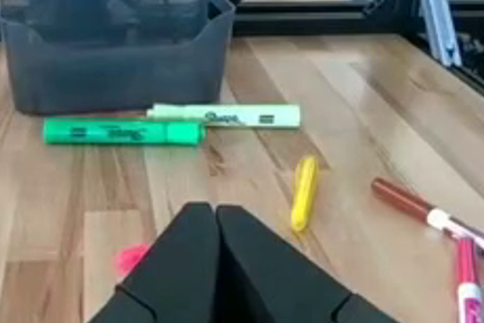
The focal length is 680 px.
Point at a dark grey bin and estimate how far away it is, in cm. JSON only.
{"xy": [118, 61], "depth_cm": 54.9}
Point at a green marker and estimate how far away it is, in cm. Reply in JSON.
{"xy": [66, 128], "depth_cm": 51.7}
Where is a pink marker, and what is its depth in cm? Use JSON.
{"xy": [466, 292], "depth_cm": 34.7}
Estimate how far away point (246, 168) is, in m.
0.48
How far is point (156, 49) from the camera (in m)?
0.55
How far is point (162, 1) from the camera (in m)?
0.67
